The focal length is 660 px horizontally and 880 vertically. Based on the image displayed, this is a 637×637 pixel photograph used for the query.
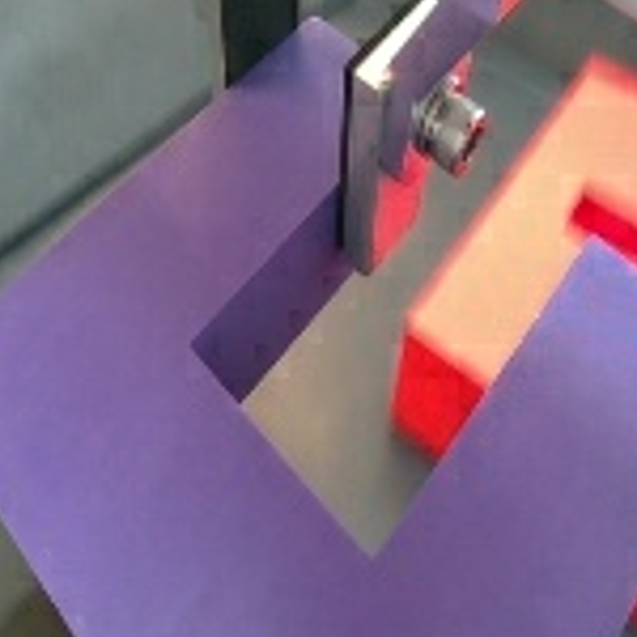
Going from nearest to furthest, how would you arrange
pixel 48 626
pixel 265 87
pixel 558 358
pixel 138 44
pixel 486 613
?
1. pixel 486 613
2. pixel 558 358
3. pixel 265 87
4. pixel 48 626
5. pixel 138 44

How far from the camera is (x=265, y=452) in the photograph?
10.9 centimetres

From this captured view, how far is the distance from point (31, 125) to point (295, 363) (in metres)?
0.194

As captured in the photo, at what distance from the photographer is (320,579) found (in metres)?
0.100

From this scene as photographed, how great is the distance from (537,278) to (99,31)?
29.3 centimetres

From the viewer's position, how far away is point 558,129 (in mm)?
386

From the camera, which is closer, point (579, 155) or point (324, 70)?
point (324, 70)

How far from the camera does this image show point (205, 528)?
10.3 cm

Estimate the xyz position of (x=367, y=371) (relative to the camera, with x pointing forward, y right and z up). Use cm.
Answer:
(34.8, 2.5, -2.1)

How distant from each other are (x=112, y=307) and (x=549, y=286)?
0.243m

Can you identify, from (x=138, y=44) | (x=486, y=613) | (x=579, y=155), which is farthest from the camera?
(x=138, y=44)

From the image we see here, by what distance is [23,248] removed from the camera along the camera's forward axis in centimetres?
37.4

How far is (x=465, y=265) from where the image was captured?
1.040 feet

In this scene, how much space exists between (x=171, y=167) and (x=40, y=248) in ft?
0.901

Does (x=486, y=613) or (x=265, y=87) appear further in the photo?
(x=265, y=87)

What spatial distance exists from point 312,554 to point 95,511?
0.113 feet

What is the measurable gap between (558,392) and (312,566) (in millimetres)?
49

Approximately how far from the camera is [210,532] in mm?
103

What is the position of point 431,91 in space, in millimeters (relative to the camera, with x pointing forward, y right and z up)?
(118, 20, 30)

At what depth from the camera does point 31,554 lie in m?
0.100

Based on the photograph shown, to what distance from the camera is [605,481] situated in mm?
110

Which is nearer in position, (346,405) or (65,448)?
(65,448)

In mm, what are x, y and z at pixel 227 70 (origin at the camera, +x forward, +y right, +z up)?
(144, -20, 41)
